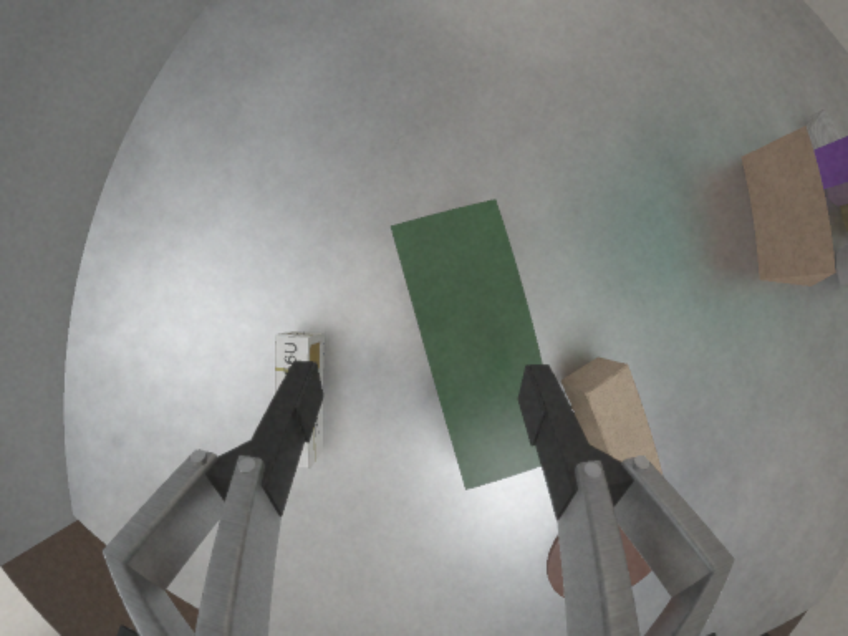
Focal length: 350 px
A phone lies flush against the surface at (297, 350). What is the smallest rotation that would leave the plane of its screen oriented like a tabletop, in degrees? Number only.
0
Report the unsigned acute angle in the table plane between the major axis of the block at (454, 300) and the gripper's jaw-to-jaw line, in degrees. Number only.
73
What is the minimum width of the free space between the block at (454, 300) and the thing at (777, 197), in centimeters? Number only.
20
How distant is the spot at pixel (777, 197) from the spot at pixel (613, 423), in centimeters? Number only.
20
